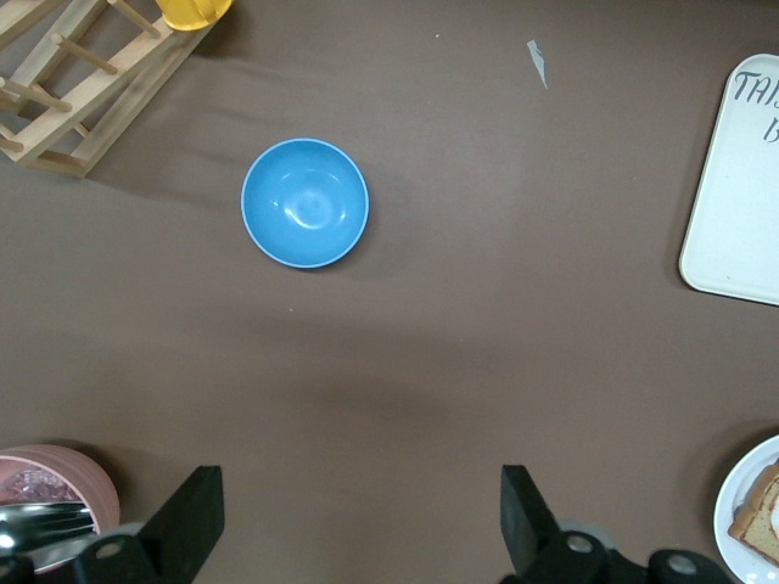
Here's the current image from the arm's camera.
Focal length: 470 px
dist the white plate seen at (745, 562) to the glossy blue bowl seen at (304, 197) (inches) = 27
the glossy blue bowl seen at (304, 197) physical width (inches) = 5
